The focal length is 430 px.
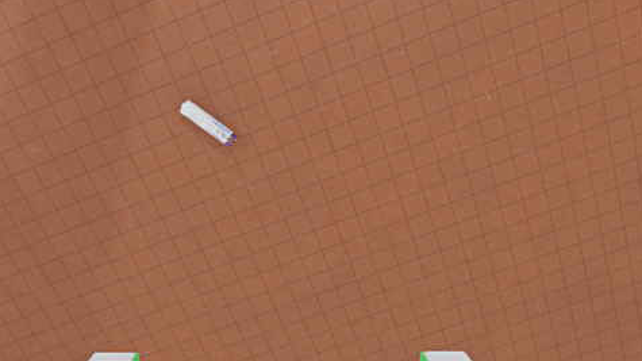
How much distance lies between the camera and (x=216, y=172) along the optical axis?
1.075 feet

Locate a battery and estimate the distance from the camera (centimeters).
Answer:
[208, 123], 30.9 centimeters

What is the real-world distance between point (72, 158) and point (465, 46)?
0.990ft

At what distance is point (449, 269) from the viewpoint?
36.9 cm

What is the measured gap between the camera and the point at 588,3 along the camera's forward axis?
33.1 cm

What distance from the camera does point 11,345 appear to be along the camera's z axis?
1.118ft

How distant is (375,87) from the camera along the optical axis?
32.7 cm

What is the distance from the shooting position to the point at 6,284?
32.8 centimetres

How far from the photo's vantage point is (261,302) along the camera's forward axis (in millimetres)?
357

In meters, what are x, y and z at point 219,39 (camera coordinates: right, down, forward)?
(-0.072, -0.099, 0.307)

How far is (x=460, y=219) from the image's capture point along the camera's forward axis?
1.179ft

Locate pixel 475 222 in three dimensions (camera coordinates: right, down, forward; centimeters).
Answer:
(12.3, 3.5, 36.1)

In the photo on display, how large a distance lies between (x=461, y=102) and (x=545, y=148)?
0.254 feet

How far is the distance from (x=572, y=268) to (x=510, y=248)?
59mm
